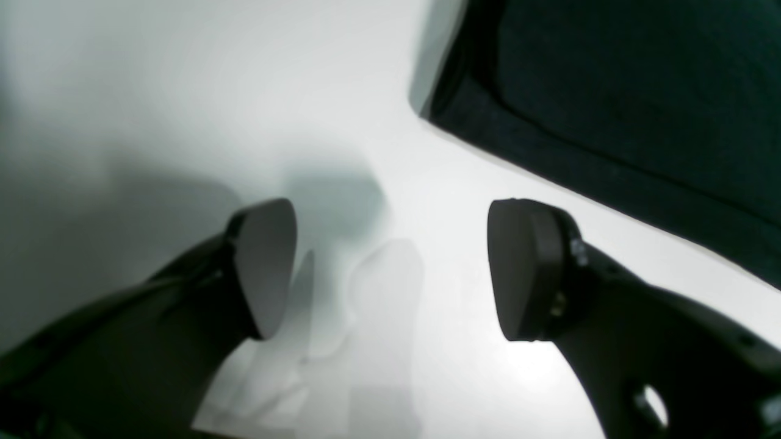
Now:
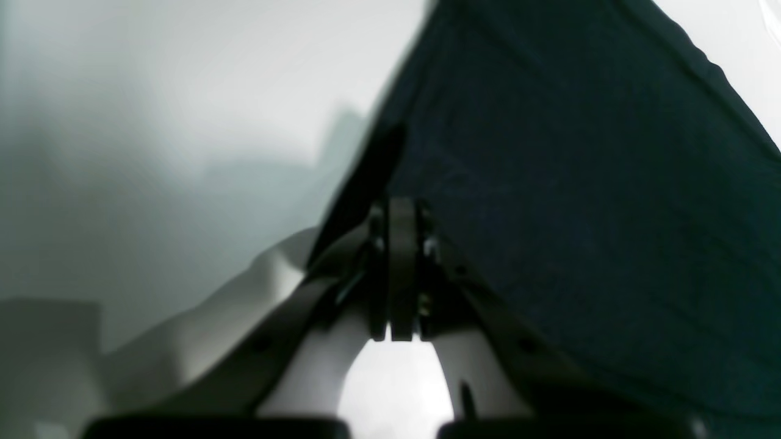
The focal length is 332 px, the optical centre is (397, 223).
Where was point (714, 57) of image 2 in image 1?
out of view
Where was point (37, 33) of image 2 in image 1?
out of view
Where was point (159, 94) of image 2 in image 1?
out of view
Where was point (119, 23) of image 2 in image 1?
out of view
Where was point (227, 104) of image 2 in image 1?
out of view
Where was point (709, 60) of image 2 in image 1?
out of view
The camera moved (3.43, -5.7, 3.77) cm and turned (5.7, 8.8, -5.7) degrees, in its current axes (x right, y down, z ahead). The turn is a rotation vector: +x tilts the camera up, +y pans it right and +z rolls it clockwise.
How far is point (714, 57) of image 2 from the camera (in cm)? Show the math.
Same point in image 1: out of view, so can't triangulate
Depth ≈ 25.8 cm
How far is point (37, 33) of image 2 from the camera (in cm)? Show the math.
Same point in image 1: out of view, so can't triangulate
Depth ≈ 12.0 cm
